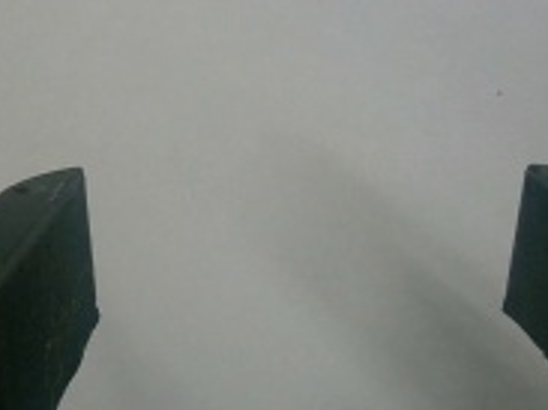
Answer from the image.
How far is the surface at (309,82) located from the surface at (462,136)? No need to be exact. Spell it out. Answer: forty-four millimetres
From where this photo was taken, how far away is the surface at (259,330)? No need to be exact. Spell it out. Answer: one hundred fifty millimetres
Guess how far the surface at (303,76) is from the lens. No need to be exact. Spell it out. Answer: one hundred seventy-eight millimetres
